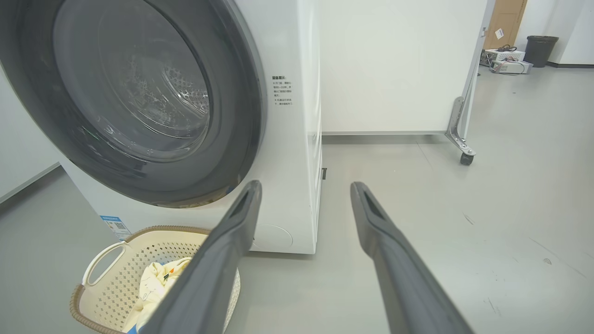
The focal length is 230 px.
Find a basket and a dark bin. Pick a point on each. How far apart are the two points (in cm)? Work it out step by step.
Basket: at (104, 298), depth ≈ 46.2 cm
Dark bin: at (541, 43), depth ≈ 214.6 cm
Gap in the image plane ≈ 330.2 cm
Depth gap = 214.6 - 46.2 = 168.4 cm
Total distance = √(gap in the image plane² + depth gap²) = √(330.2² + 168.4²) = 370.7 cm
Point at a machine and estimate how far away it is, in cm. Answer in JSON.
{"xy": [165, 86], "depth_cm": 42.3}
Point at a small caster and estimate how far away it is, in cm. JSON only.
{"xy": [467, 158], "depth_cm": 91.2}
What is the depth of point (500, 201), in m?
0.75
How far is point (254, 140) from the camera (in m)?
0.36
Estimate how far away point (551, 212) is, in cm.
68.3
